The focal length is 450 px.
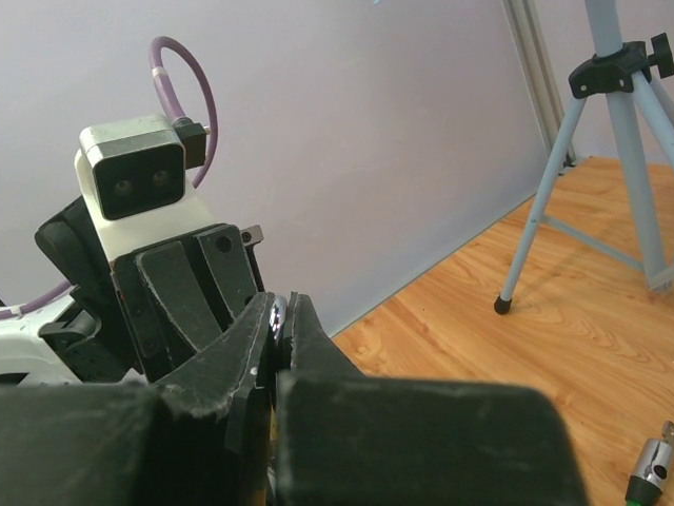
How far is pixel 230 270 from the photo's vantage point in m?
0.209

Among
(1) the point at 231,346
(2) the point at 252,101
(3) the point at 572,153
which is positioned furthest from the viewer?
(3) the point at 572,153

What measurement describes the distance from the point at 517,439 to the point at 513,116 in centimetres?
91.4

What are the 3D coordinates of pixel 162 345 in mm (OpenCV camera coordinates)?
(-83, 44, 207)

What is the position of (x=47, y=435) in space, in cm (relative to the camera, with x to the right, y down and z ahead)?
(-2.0, 1.3, 3.0)

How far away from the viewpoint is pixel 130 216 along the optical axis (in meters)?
0.211

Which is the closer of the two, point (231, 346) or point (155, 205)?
point (231, 346)

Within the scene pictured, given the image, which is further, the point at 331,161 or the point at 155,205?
the point at 331,161

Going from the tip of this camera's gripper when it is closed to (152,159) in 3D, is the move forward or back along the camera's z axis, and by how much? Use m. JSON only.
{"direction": "forward", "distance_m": 0.046}

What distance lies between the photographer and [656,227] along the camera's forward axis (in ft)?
1.585

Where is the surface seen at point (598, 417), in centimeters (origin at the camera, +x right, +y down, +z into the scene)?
(25.3, 16.1, 46.5)

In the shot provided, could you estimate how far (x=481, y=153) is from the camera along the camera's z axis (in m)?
0.850

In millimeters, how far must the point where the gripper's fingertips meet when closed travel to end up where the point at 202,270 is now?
74

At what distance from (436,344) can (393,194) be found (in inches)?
11.20

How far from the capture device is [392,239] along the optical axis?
831 millimetres

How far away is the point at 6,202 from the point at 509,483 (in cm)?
73.0

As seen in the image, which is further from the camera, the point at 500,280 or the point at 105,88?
the point at 500,280

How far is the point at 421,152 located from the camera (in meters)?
0.803

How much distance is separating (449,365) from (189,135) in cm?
49.1

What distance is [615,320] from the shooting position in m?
0.546

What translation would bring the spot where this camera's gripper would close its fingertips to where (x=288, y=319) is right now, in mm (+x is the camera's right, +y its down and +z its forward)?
(8, 0, -34)

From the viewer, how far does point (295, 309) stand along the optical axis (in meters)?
0.122

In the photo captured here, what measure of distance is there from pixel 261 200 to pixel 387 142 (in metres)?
0.234

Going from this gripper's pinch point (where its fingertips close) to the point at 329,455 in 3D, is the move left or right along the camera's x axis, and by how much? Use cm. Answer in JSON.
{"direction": "right", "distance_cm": 2.0}

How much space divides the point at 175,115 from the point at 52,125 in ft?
1.578

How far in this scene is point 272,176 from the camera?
28.13 inches

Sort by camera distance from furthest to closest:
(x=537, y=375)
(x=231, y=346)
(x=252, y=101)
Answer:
(x=252, y=101), (x=537, y=375), (x=231, y=346)
